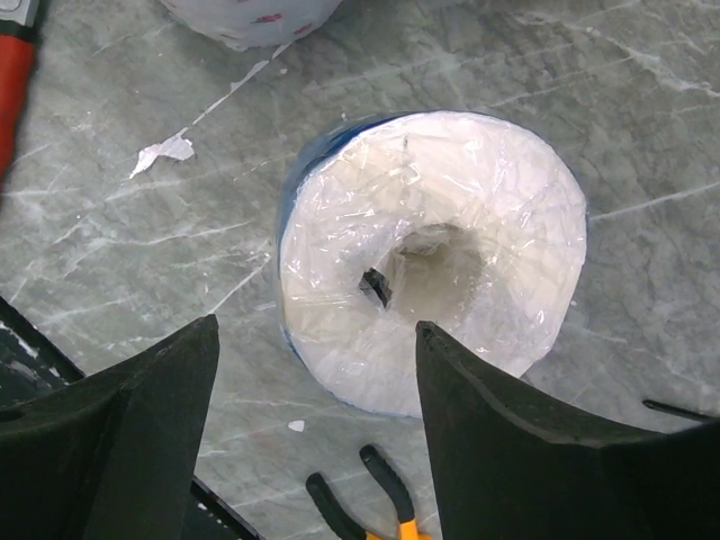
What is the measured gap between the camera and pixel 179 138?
0.789 feet

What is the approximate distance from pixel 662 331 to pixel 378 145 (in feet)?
0.829

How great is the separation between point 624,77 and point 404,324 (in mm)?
193

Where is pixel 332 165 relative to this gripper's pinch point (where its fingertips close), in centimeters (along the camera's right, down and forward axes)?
(0.5, -5.1, 0.4)

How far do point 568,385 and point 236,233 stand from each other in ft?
0.740

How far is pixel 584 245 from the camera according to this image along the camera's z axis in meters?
0.173

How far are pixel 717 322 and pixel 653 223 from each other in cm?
8.5

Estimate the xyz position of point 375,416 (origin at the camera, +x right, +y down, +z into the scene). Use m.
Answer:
(0.009, 0.091, 0.305)

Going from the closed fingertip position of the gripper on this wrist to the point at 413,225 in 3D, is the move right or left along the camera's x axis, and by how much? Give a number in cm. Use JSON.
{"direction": "right", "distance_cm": 3.1}

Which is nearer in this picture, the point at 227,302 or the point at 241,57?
the point at 241,57

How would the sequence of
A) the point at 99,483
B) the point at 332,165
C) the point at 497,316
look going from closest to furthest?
the point at 99,483
the point at 332,165
the point at 497,316

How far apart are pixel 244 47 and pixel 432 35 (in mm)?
92

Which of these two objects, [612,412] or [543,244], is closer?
[543,244]

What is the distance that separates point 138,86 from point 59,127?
0.149 feet

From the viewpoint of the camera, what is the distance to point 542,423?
0.073 m

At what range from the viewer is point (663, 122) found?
0.885ft

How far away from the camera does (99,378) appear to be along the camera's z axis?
0.094m

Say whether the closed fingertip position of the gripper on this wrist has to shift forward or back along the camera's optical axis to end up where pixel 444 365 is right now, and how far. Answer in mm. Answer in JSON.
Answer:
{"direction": "back", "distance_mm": 42}

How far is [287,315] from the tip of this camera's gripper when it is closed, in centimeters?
2.0

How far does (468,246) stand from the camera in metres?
0.165

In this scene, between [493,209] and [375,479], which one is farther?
[375,479]

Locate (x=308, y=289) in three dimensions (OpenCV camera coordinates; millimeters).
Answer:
(-17, 7, 162)

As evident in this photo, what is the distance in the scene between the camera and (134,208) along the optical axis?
248 millimetres

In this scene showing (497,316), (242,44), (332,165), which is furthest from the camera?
(242,44)

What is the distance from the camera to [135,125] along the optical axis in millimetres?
236

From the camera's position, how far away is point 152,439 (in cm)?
9.4

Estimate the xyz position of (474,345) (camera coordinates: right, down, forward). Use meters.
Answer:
(0.040, 0.027, 0.175)
